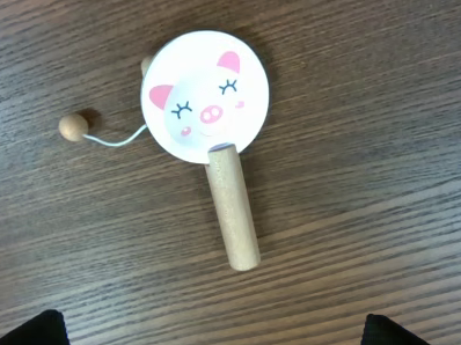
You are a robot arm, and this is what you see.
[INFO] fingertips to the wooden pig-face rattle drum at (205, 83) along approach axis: 2.9 in
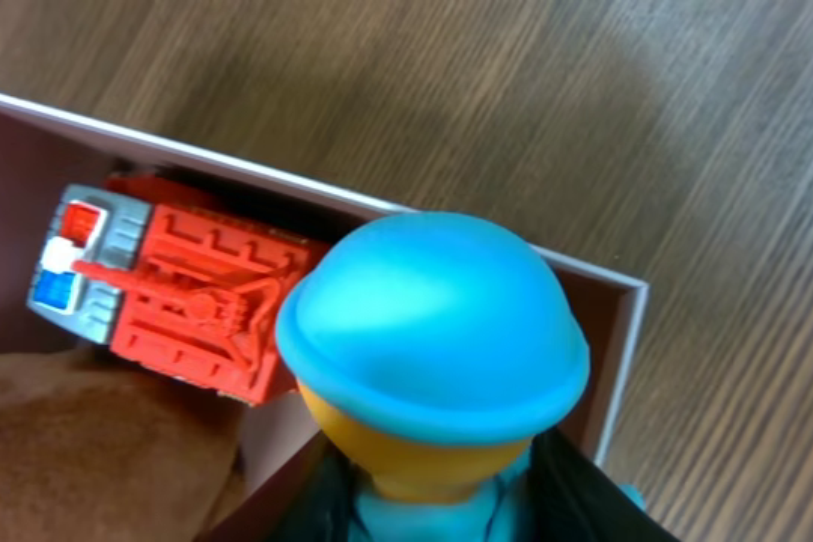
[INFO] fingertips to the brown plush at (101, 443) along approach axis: 1.2 in
